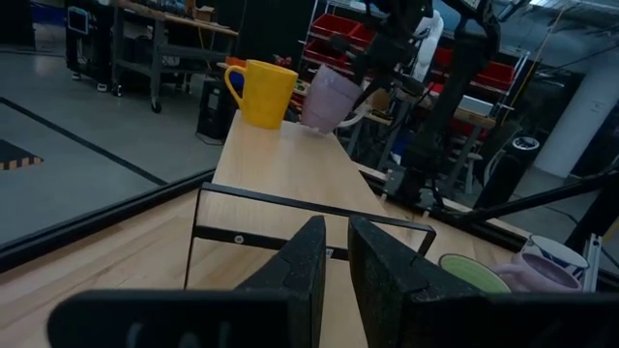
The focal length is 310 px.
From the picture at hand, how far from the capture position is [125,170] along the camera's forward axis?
226.8 cm

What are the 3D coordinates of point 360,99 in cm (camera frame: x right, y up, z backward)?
(8.4, 13.5, -54.2)

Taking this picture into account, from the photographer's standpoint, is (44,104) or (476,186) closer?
(44,104)

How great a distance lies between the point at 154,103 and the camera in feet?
11.753

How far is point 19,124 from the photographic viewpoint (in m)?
2.434

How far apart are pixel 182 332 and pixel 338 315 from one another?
1.296ft

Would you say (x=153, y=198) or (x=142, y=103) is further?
(x=142, y=103)

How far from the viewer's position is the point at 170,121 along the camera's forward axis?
11.324 feet

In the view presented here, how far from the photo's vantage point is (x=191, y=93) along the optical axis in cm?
474.2

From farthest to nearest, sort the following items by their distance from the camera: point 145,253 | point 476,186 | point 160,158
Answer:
point 476,186 → point 160,158 → point 145,253

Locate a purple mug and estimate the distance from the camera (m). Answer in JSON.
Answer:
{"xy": [332, 99], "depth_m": 0.537}

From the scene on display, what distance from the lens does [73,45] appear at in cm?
365.3

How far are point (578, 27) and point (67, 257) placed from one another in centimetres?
583.0

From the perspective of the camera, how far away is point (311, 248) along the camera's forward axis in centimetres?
7.8

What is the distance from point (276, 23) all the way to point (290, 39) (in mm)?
310

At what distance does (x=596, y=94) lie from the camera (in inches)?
166.99

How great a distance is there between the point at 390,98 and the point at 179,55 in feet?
8.326

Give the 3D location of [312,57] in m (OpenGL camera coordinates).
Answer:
(0.021, 1.814, -4.748)
